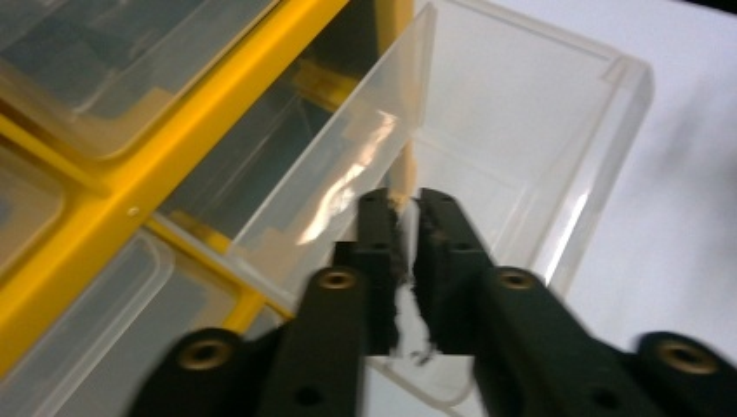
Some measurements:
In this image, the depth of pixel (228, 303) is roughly 16.3 cm.
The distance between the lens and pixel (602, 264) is 28.2 cm.
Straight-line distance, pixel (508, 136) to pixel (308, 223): 10.0 cm.
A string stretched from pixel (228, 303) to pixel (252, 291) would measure 1.2 cm.
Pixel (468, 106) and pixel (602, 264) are 19.3 cm apart.
